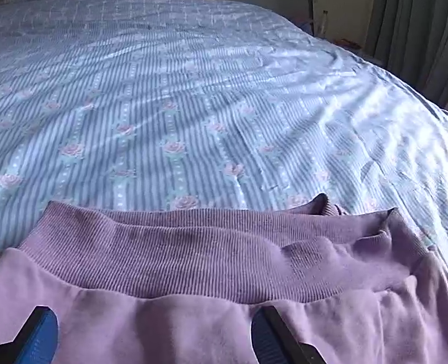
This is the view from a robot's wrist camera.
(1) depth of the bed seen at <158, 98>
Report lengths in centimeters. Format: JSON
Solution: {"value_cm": 43.0}
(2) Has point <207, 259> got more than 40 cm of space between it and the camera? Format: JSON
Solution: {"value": false}
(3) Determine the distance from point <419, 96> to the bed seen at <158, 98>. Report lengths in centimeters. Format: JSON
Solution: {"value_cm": 90.9}
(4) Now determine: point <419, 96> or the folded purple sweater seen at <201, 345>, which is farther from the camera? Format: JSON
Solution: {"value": "point <419, 96>"}
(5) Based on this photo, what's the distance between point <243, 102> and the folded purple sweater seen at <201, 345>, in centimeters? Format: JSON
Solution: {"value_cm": 35.8}
